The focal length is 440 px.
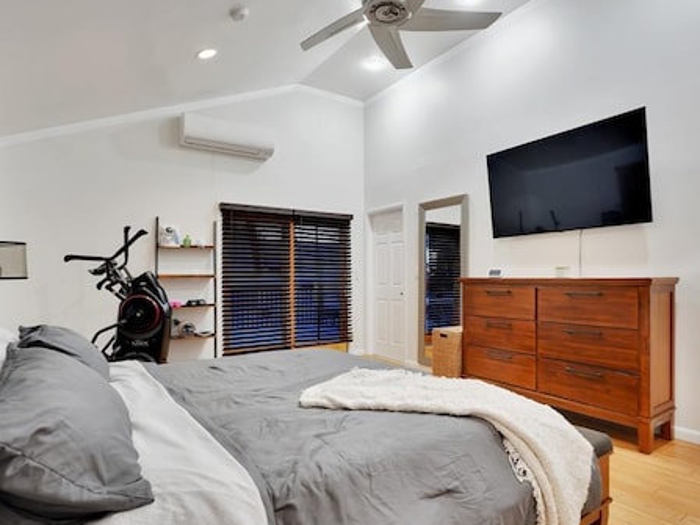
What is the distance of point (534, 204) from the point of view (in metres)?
3.70

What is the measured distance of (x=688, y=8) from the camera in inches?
112

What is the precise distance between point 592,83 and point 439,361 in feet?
8.96

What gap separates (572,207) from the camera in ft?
11.2

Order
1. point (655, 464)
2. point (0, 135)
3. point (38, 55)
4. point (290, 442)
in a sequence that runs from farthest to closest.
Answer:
point (0, 135) → point (38, 55) → point (655, 464) → point (290, 442)

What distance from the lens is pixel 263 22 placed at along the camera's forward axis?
365cm

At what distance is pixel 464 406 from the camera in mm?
1531

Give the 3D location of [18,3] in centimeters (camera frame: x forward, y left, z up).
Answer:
(252, 178, 139)

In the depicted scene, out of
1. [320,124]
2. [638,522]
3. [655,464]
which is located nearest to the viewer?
[638,522]

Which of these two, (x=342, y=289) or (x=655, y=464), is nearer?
(x=655, y=464)

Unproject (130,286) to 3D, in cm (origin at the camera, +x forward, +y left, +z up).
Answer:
(403, 194, -22)

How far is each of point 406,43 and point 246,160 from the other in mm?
2246

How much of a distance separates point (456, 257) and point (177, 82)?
3500mm

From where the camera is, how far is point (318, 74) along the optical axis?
211 inches

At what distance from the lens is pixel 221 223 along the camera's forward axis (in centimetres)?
521

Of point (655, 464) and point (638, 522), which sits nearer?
point (638, 522)

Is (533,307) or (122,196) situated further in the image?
(122,196)

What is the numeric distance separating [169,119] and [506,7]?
142 inches

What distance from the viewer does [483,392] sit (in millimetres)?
1724

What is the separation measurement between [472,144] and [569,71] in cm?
111

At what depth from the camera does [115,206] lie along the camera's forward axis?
475 cm

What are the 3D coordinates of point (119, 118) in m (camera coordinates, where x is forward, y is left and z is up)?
(4.78, 2.39, 1.49)

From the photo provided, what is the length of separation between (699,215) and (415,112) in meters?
3.21
